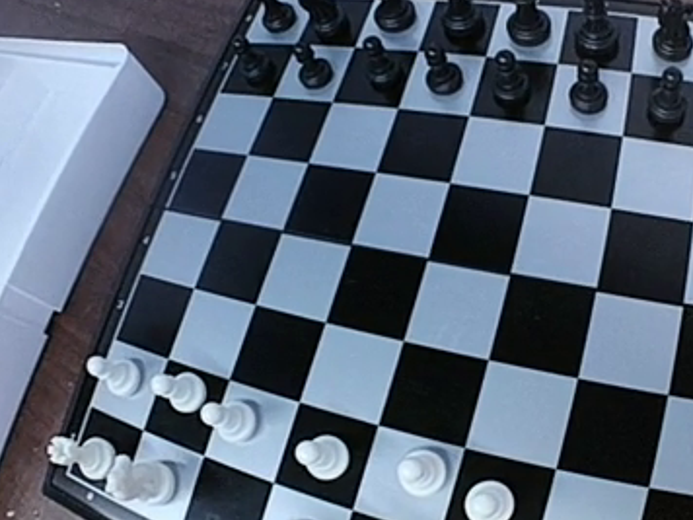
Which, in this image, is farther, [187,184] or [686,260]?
[187,184]

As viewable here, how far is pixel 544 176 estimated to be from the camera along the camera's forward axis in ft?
0.79

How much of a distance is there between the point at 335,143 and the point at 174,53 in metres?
0.14

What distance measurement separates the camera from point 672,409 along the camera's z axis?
0.641 ft

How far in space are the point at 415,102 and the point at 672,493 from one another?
0.603ft

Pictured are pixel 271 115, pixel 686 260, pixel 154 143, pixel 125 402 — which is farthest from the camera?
pixel 154 143

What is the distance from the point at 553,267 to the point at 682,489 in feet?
0.29

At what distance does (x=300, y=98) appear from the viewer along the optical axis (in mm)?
295

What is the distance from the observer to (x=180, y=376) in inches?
9.96

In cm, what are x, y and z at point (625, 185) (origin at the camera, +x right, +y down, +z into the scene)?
(10.3, -2.7, 22.9)

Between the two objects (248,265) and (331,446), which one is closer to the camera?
(331,446)

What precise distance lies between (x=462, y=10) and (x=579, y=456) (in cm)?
19.0

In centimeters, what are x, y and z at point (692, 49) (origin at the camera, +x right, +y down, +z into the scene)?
(14.1, -8.5, 23.5)

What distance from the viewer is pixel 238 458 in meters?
0.24

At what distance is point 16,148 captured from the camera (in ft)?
1.23

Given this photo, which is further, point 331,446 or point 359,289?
point 359,289

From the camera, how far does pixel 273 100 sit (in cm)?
30.0

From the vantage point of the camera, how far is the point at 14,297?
0.944 ft

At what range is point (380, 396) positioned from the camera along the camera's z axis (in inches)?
9.10

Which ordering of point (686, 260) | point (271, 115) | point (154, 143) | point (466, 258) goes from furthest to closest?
1. point (154, 143)
2. point (271, 115)
3. point (466, 258)
4. point (686, 260)

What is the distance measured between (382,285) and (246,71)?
130 millimetres

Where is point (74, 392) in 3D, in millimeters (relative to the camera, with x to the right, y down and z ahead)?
(-122, 60, 276)

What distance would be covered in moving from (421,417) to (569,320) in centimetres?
6.1
